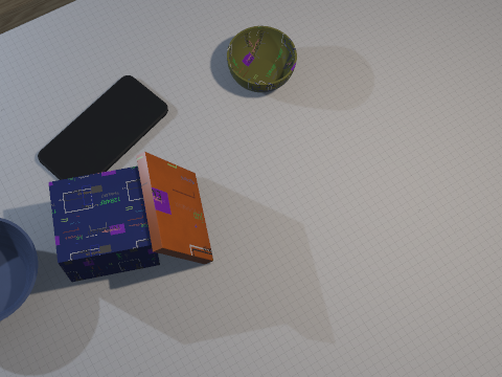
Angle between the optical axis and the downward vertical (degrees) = 23
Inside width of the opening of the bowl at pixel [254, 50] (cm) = 8.0
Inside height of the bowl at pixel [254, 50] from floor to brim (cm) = 4.0
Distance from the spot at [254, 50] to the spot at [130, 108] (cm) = 17.4
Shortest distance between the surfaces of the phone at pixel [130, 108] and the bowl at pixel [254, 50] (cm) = 8.7
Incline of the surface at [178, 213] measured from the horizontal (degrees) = 56
